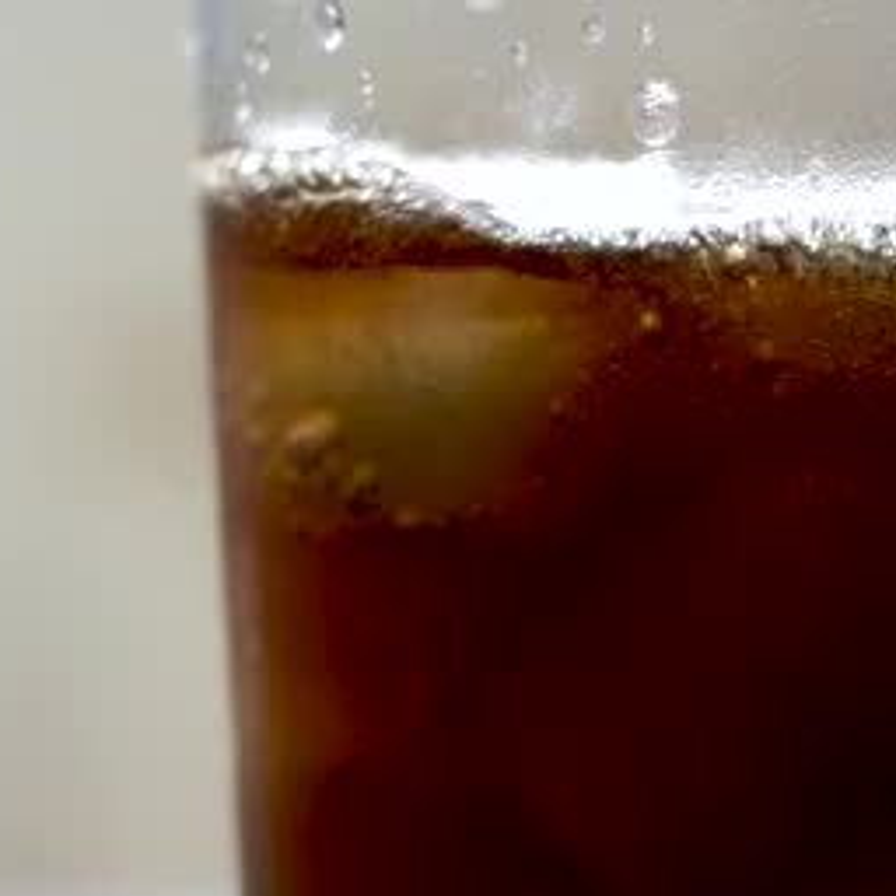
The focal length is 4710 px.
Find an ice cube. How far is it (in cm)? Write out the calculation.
Position in the image: (407, 379)
Endpoints: (225, 390), (628, 334)
Apparent size = √((628 - 225)² + (390 - 334)²) = 407 px
Actual size ≈ 2.8 cm
Depth = focal length · actual size / apparent size = 4710 · 2.8 / 407 = 32.4 cm
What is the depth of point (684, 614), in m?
0.317
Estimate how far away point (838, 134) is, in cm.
31.0
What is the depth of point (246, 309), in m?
0.336
